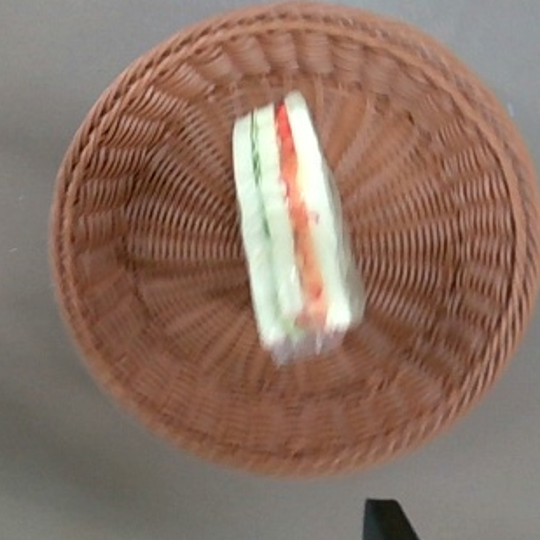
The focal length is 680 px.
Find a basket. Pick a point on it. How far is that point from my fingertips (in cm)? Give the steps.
Where the fingertips would meet: at (169, 507), depth ~ 16.3 cm
Basket: at (427, 154), depth ~ 41.5 cm
Forward = object depth - fingertip depth = 41.5 - 16.3 = 25.2 cm
Right of the fingertips ~ 13.9 cm
Down from the fingertips ~ -13.6 cm
Distance = sqrt(forward**2 + right**2 + down**2) = sqrt(25.2**2 + 13.9**2 + (-13.6)**2) = 31.8 cm
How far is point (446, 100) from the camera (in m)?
0.372
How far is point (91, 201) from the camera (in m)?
0.423
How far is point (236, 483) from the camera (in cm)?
52.2
